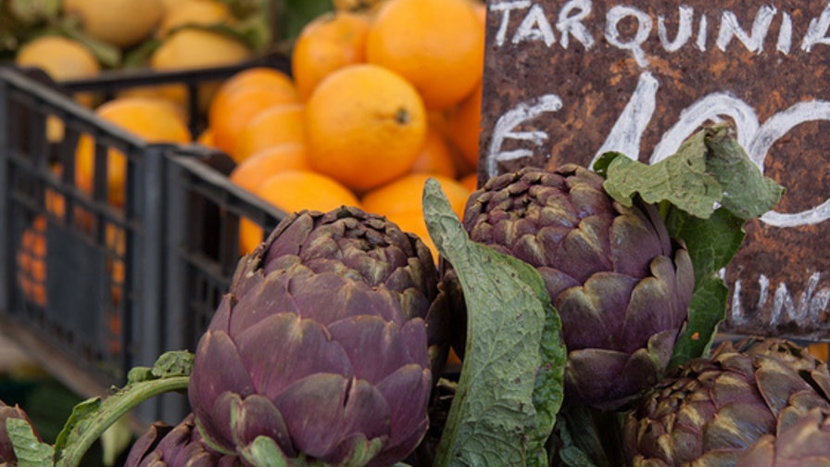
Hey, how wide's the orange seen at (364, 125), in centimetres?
Looks like 7.4 centimetres.
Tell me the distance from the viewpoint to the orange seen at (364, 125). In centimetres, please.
It's 102.9 centimetres away.
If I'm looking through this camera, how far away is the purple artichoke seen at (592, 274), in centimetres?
74.2 centimetres from the camera.
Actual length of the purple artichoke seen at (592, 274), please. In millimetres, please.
Roughly 108 millimetres at its longest.
